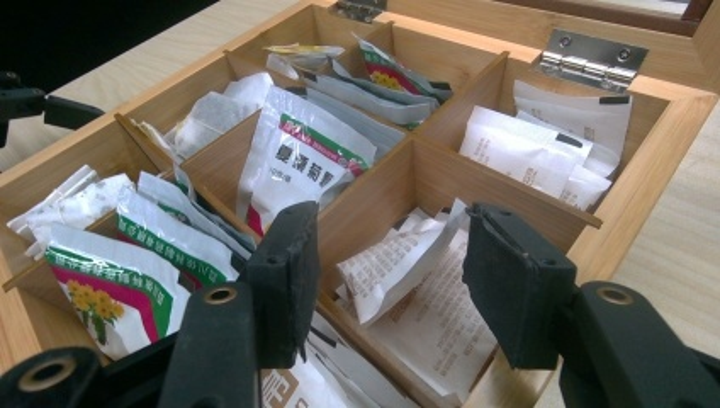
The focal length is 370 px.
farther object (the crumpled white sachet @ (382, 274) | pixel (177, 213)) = pixel (177, 213)
